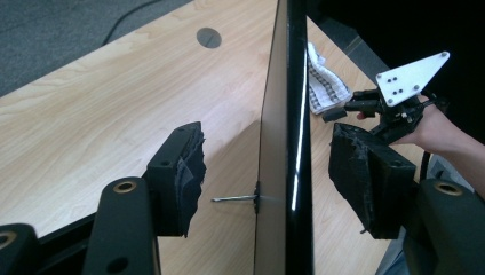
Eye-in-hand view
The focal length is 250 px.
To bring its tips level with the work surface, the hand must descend 0.291 m.
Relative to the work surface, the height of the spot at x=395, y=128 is 0.132 m.
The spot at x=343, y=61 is 0.000 m above the work surface.
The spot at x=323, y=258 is 0.000 m above the work surface.
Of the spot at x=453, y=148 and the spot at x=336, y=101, the spot at x=336, y=101 is lower.
